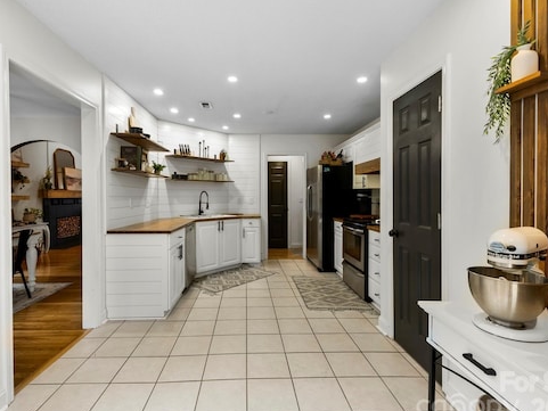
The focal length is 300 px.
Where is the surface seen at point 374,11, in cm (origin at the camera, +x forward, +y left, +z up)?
(202, -67, 131)

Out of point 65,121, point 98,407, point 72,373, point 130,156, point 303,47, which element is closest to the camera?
point 98,407

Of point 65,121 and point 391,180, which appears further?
point 65,121

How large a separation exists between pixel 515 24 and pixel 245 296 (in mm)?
3384

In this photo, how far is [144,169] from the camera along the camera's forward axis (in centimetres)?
357

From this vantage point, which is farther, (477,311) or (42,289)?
(42,289)

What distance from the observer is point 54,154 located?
6218 millimetres

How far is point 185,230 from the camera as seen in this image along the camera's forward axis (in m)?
3.74

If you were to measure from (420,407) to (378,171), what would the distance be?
258 centimetres

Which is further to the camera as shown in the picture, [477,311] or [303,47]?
[303,47]

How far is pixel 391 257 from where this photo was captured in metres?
2.70

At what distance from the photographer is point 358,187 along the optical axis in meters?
4.51

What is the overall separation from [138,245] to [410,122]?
273cm

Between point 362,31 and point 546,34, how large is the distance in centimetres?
120

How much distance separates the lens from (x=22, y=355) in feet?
7.50

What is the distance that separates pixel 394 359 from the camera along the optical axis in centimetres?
240

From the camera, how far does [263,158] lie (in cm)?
577

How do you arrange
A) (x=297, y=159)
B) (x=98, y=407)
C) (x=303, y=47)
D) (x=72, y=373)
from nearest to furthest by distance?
(x=98, y=407)
(x=72, y=373)
(x=303, y=47)
(x=297, y=159)

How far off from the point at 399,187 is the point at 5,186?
9.24 ft

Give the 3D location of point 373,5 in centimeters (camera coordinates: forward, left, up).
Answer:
(194, -63, 131)

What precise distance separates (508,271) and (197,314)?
2752 millimetres

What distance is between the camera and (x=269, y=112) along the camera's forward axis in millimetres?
4314

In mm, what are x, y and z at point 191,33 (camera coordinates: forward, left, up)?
(2180, 633, 1314)
